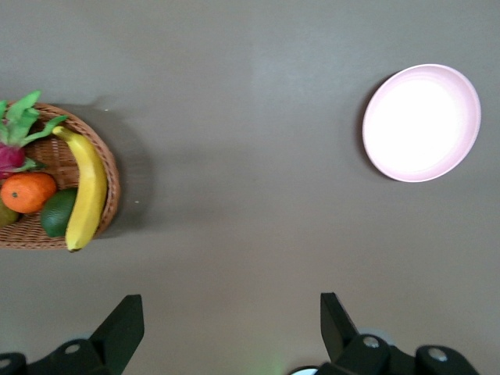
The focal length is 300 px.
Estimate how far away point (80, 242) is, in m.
0.467
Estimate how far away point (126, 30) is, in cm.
49.4
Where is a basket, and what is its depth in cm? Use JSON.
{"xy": [25, 234], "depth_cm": 53.1}
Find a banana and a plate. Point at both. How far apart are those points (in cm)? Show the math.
Banana: at (92, 183), depth ≈ 49.0 cm
Plate: at (423, 116), depth ≈ 52.5 cm
Gap across the image ≈ 57.1 cm
Depth gap = 52.5 - 49.0 = 3.5 cm
Distance = √(gap across the image² + depth gap²) = √(57.1² + 3.5²) = 57.2 cm
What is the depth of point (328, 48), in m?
0.501
